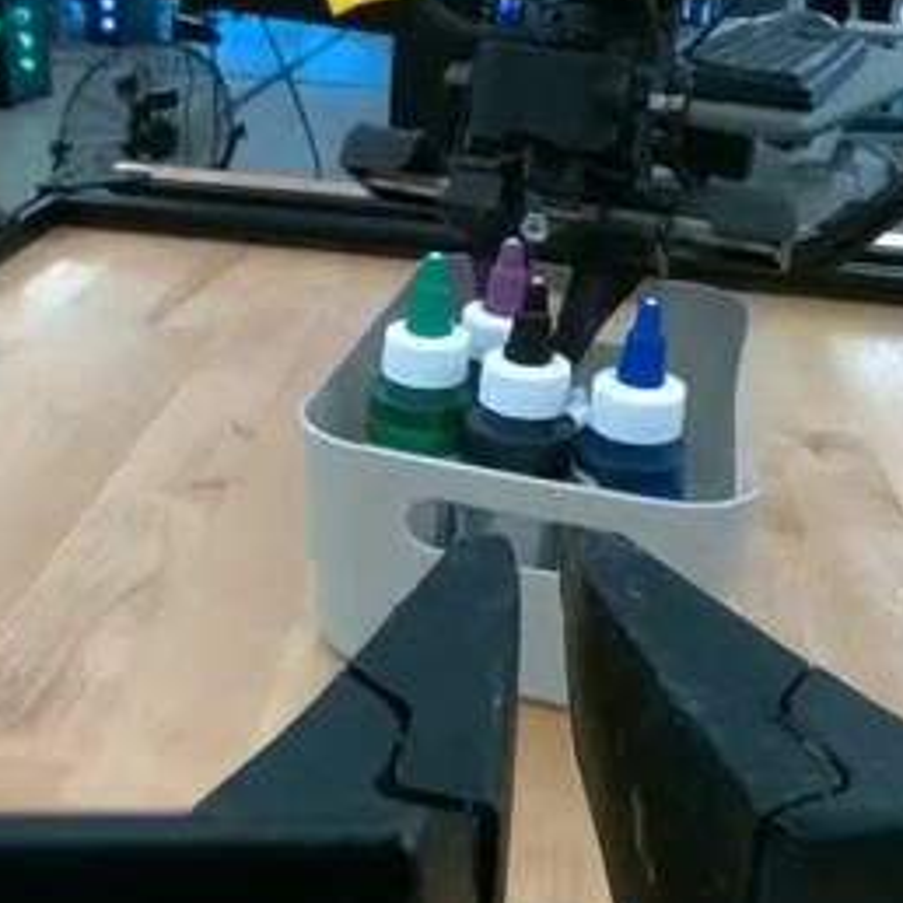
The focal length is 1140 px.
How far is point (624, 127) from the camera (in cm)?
38.9
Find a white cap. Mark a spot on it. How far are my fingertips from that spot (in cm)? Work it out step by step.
Where the fingertips would meet: at (530, 561), depth ≈ 11.0 cm
White cap: at (638, 418), depth ≈ 33.9 cm
Ahead = object depth − fingertip depth = 33.9 − 11.0 = 22.9 cm
Right of the fingertips ≈ 5.4 cm
Down from the fingertips ≈ -0.3 cm
Straight-line distance = √(ahead² + right² + down²) = √(22.9² + 5.4² + (-0.3)²) = 23.5 cm
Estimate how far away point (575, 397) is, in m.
0.359
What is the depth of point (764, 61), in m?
1.076
